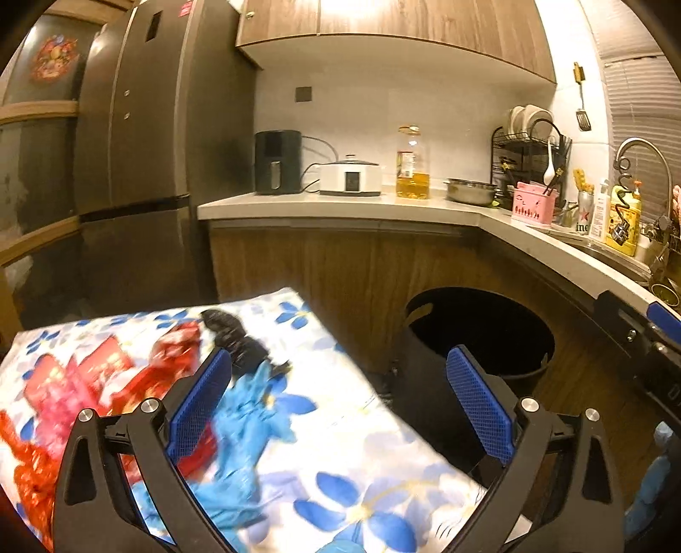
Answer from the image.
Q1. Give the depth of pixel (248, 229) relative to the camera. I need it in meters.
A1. I'd estimate 0.863 meters.

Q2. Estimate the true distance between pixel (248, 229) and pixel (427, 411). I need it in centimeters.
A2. About 79.2 centimeters apart.

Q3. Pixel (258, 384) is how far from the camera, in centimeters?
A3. 26.2 centimeters.

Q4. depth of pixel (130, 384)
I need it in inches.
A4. About 6.1 inches from the camera.

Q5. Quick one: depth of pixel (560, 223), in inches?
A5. I'd estimate 32.8 inches.

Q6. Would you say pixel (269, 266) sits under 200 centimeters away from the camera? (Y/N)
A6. Y

